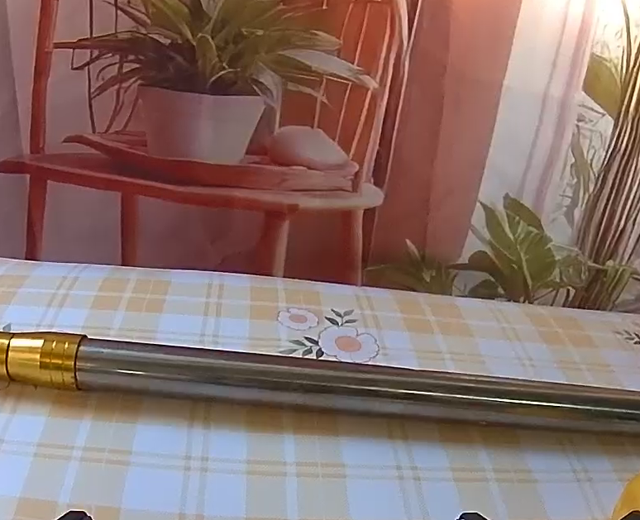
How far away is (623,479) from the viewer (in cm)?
30.8

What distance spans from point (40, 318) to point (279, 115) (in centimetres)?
39.1

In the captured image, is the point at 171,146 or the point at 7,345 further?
the point at 171,146

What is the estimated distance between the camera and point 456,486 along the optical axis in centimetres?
29.0

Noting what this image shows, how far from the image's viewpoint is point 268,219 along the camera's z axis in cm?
73.5

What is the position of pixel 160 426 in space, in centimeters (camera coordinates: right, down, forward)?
(-8.0, 8.3, 29.7)

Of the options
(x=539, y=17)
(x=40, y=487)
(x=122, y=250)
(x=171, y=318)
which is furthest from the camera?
(x=122, y=250)

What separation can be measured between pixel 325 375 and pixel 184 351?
0.242ft

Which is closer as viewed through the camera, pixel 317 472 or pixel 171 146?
pixel 317 472

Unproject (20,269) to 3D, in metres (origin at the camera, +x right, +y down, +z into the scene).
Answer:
(-0.222, 0.000, 0.425)

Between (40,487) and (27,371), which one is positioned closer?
(40,487)

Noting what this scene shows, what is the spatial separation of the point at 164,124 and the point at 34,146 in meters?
0.166

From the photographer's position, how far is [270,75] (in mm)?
655

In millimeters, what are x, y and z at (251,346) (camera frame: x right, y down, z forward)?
(-41, 52, 371)

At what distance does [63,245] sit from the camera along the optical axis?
2.470 ft

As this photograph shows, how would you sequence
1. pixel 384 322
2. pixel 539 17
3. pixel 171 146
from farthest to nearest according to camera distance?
1. pixel 171 146
2. pixel 539 17
3. pixel 384 322

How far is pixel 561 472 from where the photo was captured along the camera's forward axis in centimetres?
30.7

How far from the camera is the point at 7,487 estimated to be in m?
0.246

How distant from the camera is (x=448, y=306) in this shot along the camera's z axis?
0.453 metres

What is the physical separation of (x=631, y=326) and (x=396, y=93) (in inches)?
13.78

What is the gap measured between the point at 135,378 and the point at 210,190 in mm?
440

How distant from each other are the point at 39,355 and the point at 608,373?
370mm

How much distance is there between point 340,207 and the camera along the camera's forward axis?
2.404ft
